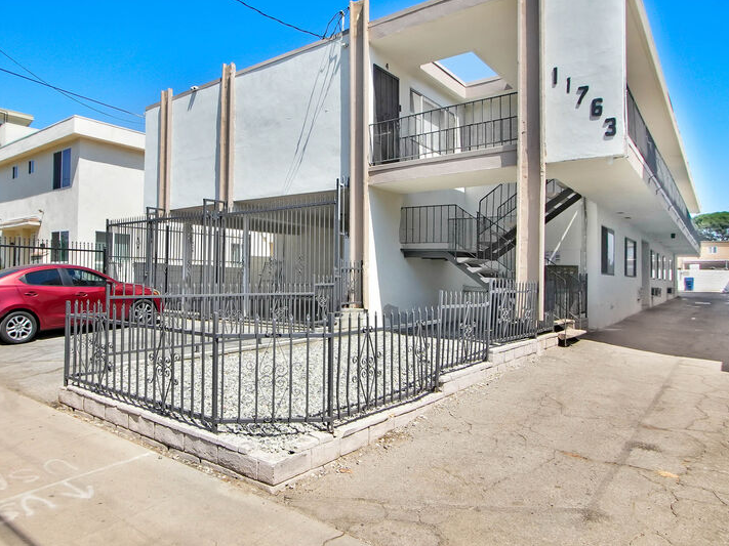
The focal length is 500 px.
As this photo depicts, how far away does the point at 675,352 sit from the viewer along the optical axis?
1090 cm

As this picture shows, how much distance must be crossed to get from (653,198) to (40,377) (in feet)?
48.4

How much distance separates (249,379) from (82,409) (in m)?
2.00

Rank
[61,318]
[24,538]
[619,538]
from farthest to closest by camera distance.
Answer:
[61,318]
[619,538]
[24,538]

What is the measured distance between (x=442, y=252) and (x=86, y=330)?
907 cm

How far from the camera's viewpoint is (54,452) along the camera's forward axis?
4.20 m

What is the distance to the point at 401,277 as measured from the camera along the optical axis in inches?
525

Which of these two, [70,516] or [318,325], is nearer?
[70,516]

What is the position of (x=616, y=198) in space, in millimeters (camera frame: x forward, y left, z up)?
(14075, -6532, 1977)

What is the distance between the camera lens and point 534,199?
33.7 feet

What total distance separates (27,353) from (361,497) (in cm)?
762

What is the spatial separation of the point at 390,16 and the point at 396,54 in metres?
1.14

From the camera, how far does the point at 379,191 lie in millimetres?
12353

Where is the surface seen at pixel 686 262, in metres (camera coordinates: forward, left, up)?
(76.49, -44.63, 1.49)

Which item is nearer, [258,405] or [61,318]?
[258,405]

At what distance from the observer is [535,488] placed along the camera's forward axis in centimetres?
408

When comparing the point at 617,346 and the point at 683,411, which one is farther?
the point at 617,346

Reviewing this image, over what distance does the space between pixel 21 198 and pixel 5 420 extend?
769 inches

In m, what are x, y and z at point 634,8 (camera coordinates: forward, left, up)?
(10.50, -5.21, 5.19)

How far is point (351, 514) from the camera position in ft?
11.4

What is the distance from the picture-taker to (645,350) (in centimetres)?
1093

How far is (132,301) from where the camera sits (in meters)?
5.71

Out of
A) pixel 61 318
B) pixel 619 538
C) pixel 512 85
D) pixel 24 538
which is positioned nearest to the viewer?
pixel 24 538
